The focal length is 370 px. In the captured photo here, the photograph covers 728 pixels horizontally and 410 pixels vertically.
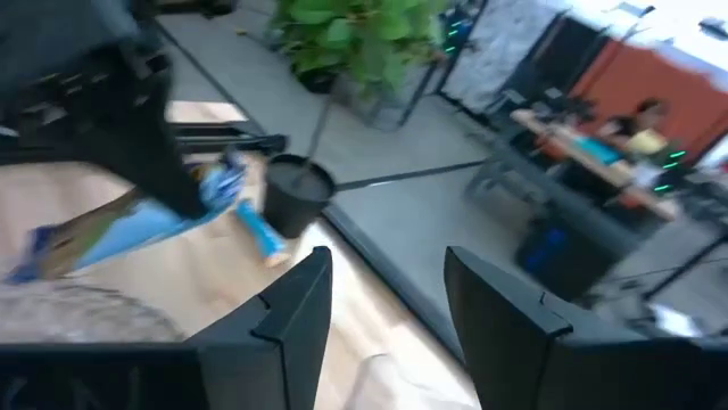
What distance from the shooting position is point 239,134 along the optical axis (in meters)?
0.75

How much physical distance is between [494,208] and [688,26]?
2275mm

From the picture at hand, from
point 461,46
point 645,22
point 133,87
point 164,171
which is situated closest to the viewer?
point 133,87

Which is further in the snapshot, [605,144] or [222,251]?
[605,144]

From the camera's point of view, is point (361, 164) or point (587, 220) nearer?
point (587, 220)

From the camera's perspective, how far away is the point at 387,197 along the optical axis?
2.64m

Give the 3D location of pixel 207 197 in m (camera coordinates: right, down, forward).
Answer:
(-0.085, -0.002, 0.203)

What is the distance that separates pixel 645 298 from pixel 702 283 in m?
1.32

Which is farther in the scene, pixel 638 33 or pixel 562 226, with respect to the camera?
pixel 638 33

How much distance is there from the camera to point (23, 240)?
1.354ft

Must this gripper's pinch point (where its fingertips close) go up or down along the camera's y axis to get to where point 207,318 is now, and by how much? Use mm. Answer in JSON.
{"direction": "down", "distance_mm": 119}

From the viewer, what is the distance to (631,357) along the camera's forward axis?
0.04 metres

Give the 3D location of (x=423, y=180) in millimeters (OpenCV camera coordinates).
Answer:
(517, -180, 3118)

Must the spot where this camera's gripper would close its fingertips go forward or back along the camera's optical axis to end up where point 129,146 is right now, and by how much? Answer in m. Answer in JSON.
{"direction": "forward", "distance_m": 0.065}

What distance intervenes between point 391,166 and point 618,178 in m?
1.56

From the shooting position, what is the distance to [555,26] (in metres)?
4.21

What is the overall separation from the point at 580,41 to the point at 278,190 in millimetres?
4430

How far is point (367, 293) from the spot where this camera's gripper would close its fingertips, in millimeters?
494

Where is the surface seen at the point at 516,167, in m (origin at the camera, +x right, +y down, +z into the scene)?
(1.185, -0.260, 2.833)

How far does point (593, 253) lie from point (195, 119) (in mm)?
2209

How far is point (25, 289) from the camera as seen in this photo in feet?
1.22

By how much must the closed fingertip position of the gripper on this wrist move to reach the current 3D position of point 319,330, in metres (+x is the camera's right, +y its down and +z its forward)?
(-0.020, 0.011, -0.025)

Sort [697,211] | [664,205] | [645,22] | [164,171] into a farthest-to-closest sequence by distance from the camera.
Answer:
[645,22]
[697,211]
[664,205]
[164,171]

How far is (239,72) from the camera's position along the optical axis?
323.3 cm

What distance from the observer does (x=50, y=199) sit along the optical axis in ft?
1.53

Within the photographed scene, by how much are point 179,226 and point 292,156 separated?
41.8 centimetres

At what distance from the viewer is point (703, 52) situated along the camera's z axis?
3.11m
